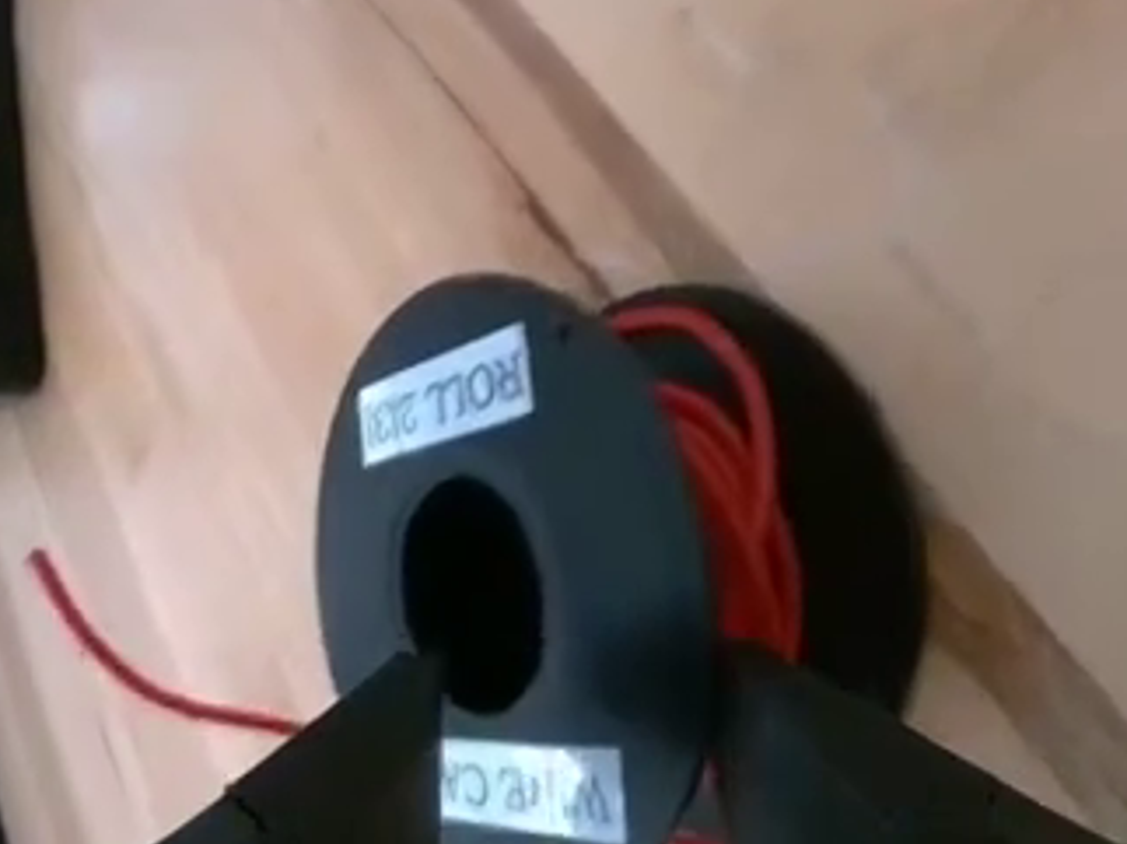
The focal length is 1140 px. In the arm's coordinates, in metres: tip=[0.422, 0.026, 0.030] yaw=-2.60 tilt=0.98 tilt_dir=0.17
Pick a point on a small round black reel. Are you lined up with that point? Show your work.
Small round black reel: pixel (516, 597)
Where the gripper would land if lowered straight down: (597, 691)
Error right in the image ≈ -0.018 m
Error up in the image ≈ 0.006 m
Image right, in the arm's axes = (cos(yaw), sin(yaw)) = (cos(-2.60), sin(-2.60)) = (-0.857, -0.516)
Image up, in the arm's axes = (-sin(yaw), cos(yaw)) = (0.516, -0.857)
Move = error right × image right + error up × image up = -0.018 × (-0.857, -0.516) + 0.006 × (0.516, -0.857) = (0.019, 0.004) m
New position = tip + move = (0.422, 0.026) + (0.019, 0.004) = (0.441, 0.030) m
Distance to move = √(0.019² + 0.004²) = 0.019 m
Lined up (within 0.02 m)? 0.019 < 0.02, so yes
